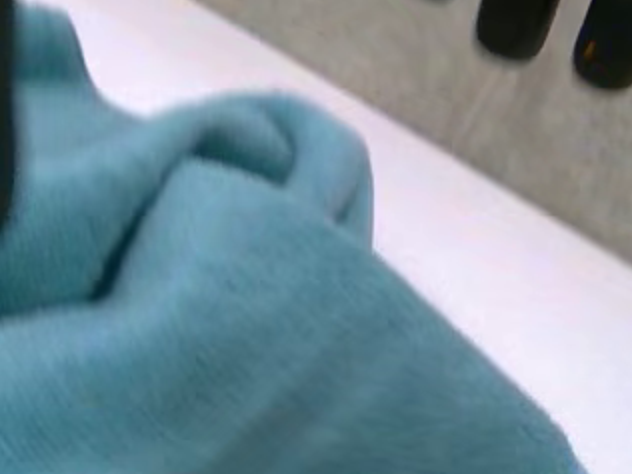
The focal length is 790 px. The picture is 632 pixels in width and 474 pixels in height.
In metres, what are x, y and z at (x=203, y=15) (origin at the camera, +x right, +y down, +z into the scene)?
(-0.115, -0.226, 0.788)

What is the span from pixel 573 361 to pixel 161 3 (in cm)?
51.7

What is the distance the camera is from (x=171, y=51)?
2.164 ft

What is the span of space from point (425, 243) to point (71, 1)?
372mm

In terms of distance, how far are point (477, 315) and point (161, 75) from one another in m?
0.297

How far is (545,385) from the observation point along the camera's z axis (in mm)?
465

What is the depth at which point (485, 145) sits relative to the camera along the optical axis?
26.71 inches

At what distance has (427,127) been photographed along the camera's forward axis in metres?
0.702

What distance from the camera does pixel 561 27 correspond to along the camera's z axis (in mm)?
624

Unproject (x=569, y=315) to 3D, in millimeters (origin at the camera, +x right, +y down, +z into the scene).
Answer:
(170, 52, 534)

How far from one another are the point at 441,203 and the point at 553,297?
11.2 cm

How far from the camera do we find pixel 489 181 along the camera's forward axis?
67.6cm

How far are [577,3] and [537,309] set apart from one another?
0.255m

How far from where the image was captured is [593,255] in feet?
2.041

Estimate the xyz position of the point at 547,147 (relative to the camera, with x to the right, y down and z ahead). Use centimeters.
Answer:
(19.1, -7.5, 64.9)

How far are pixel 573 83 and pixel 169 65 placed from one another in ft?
1.069

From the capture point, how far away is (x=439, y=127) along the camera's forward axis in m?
0.697

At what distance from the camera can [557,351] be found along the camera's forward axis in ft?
1.631
